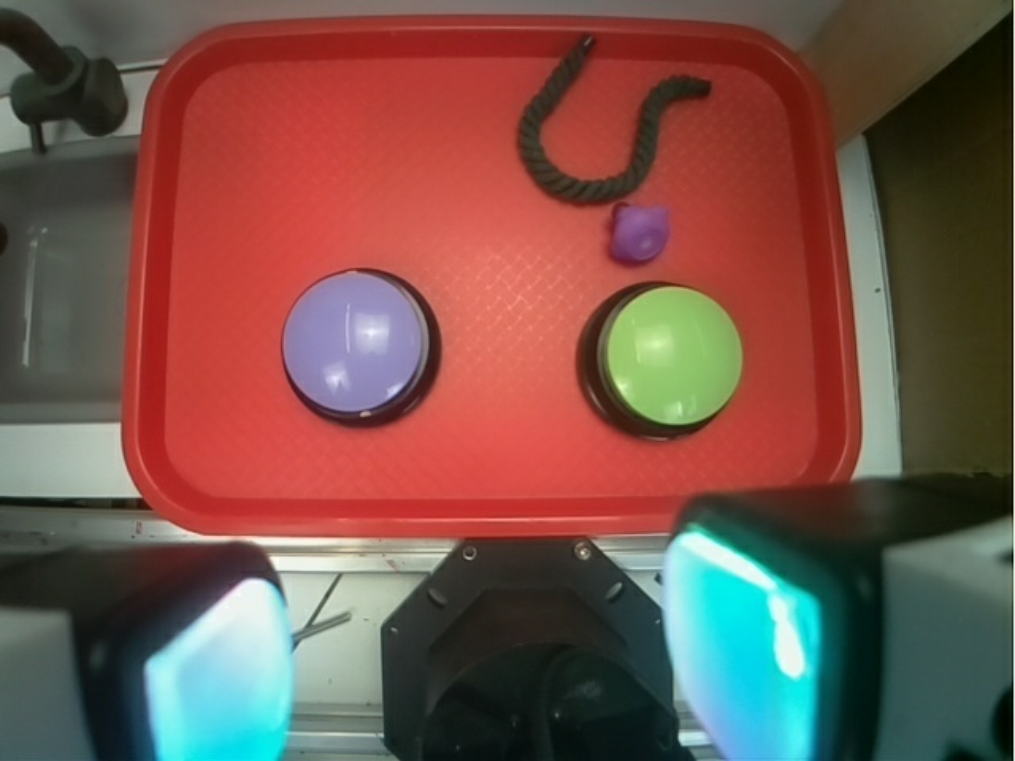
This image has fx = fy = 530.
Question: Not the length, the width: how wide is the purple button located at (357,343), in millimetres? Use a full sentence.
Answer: The span of the purple button located at (357,343) from edge to edge is 77 mm.

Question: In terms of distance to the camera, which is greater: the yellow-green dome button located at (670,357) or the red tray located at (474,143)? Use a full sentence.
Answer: Between the red tray located at (474,143) and the yellow-green dome button located at (670,357), the one that lies farther from the camera is the red tray.

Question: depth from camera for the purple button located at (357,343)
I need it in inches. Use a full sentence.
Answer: From the lens, the purple button located at (357,343) is about 10.5 in away.

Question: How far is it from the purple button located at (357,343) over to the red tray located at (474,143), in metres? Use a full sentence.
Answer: The purple button located at (357,343) and the red tray located at (474,143) sit about 0.142 m from each other.

